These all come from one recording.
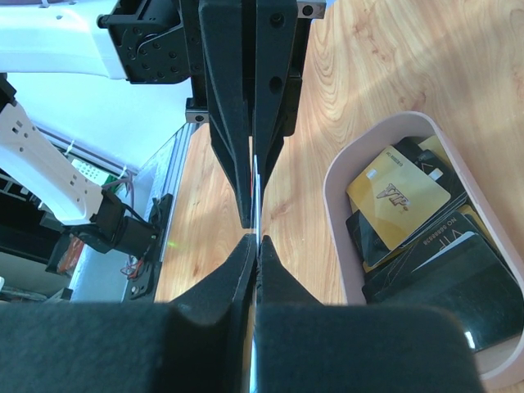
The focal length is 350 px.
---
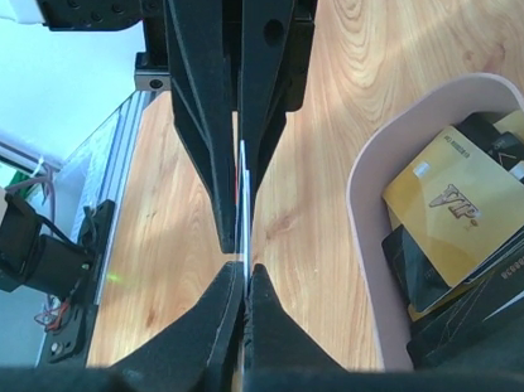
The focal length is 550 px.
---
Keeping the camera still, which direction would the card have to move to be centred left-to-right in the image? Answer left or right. left
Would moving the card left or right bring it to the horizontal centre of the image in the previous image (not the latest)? left
